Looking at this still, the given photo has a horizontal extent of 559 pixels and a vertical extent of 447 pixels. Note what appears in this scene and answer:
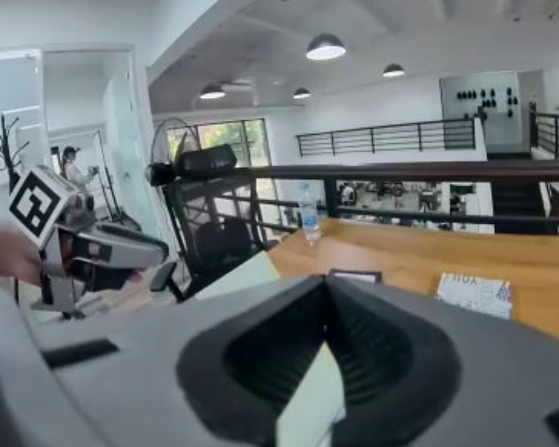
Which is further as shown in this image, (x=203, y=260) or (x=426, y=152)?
(x=426, y=152)

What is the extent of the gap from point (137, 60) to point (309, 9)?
348.2 centimetres

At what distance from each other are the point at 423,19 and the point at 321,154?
17.570 ft

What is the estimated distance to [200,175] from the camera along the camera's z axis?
1363 mm

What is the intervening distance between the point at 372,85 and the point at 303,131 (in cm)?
304.6

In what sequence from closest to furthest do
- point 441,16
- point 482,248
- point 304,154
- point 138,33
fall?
point 482,248 < point 138,33 < point 441,16 < point 304,154

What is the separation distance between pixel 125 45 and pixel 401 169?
9.466ft

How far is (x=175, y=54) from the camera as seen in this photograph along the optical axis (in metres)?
1.852

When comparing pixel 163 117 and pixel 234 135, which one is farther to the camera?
pixel 234 135

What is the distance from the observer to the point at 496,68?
131.06 inches

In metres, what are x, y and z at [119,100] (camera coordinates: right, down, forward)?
(-1.961, -1.303, 2.285)

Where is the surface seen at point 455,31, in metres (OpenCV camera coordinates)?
(4.371, -4.730, 3.446)

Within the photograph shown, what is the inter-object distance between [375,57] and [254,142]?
474.2 centimetres

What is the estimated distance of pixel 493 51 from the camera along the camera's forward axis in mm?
3149

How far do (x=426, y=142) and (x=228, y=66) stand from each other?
6008 millimetres

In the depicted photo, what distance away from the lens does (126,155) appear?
258.8cm

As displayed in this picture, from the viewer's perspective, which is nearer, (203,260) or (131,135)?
(203,260)

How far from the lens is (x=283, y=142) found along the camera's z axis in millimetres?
7955

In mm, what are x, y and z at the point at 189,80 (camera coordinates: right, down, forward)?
(-2312, -3279, 4848)

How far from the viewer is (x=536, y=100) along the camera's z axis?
10.498 feet

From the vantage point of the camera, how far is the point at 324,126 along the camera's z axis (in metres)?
7.354

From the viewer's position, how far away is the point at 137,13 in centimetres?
174.7

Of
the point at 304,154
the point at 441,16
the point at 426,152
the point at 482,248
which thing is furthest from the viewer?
the point at 304,154
